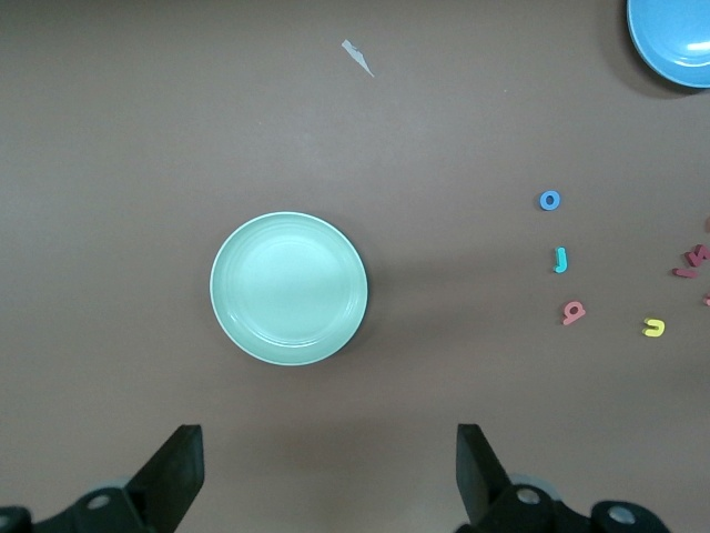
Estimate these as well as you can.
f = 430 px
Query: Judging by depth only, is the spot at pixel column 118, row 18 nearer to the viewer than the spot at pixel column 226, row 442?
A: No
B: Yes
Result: B: Yes
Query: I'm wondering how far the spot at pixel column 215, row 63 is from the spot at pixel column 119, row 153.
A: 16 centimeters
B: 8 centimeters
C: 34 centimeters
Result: A: 16 centimeters
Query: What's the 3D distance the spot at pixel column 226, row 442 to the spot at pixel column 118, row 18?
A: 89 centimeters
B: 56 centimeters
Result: B: 56 centimeters
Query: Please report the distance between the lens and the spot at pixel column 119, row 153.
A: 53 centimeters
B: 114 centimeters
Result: A: 53 centimeters
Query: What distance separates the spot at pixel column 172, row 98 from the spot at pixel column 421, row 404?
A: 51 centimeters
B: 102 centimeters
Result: A: 51 centimeters
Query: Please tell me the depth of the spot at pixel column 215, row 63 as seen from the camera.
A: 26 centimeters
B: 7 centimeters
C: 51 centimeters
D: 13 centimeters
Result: C: 51 centimeters
